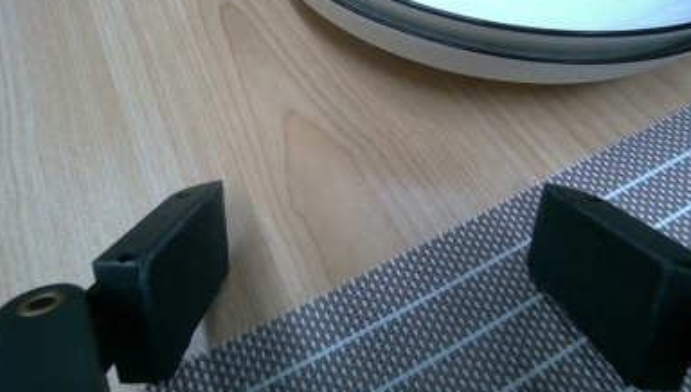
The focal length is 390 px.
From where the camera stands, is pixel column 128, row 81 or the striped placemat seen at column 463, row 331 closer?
striped placemat seen at column 463, row 331
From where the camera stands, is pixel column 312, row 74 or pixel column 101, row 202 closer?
pixel column 101, row 202
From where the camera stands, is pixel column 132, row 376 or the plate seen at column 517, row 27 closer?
pixel column 132, row 376
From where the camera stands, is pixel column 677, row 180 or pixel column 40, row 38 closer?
pixel column 677, row 180
